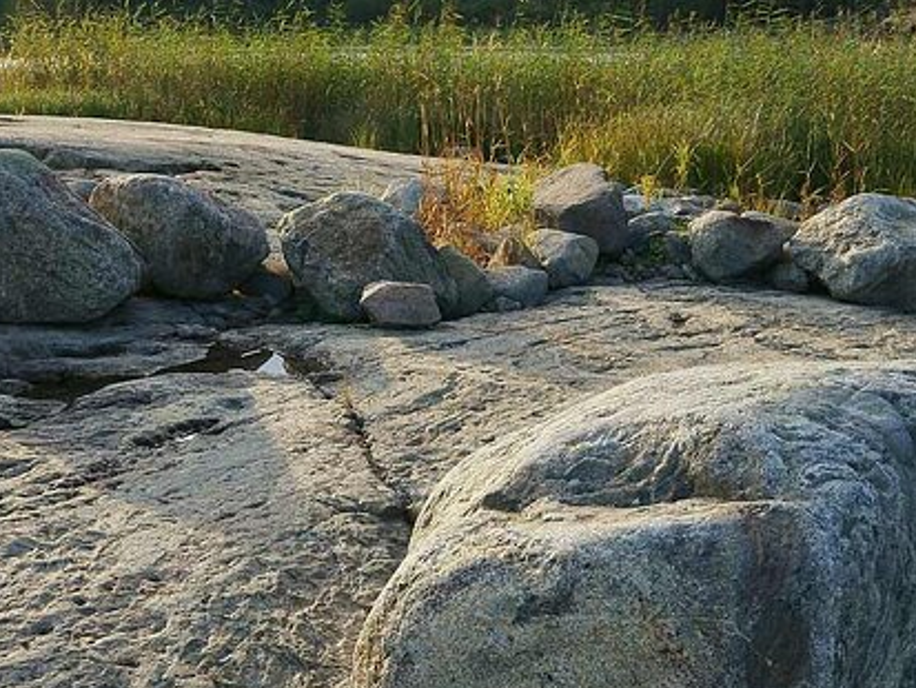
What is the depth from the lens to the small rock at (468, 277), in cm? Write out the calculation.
Edge pixels: (450, 246), (461, 318)
True size across the view ≈ 26.1 cm
Size in pixels = √((461 - 450)² + (318 - 246)²) = 73 px
Focal length ≈ 1440 px
Depth = focal length × true size / size in pixels = 1440 × 26.1 / 73 = 514.8 cm
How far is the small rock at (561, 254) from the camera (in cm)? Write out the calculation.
Edge pixels: (525, 246), (597, 246)
True size across the view ≈ 28.1 cm
Size in pixels = 597 - 525 = 72 px
Depth = focal length × true size / size in pixels = 1440 × 28.1 / 72 = 562.0 cm
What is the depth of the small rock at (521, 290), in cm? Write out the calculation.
Edge pixels: (487, 284), (548, 284)
True size across the view ≈ 22.4 cm
Size in pixels = 548 - 487 = 61 px
Depth = focal length × true size / size in pixels = 1440 × 22.4 / 61 = 528.8 cm
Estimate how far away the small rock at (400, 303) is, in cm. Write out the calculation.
Edge pixels: (359, 306), (440, 306)
True size across the view ≈ 26.8 cm
Size in pixels = 440 - 359 = 81 px
Depth = focal length × true size / size in pixels = 1440 × 26.8 / 81 = 476.4 cm
